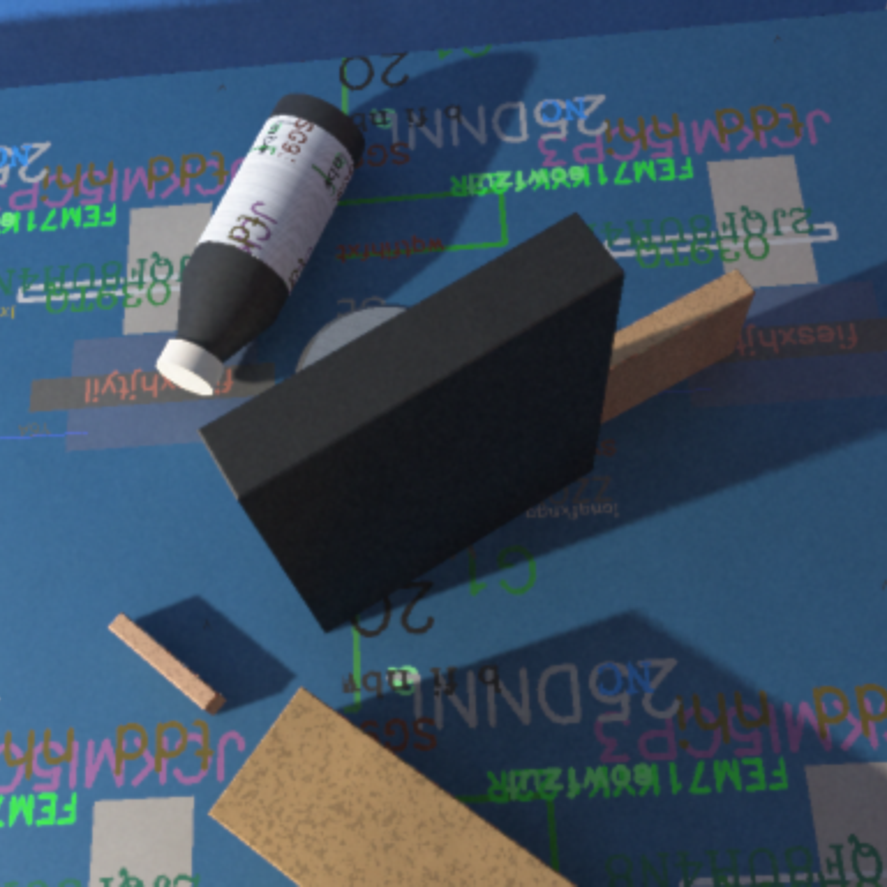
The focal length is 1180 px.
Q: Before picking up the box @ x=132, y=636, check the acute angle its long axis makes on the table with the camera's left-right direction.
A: 38°
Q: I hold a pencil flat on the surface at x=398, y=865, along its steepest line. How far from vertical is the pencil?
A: 90°
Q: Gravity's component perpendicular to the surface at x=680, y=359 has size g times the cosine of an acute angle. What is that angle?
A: 90°
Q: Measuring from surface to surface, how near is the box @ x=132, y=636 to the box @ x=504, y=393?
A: 0.053 metres
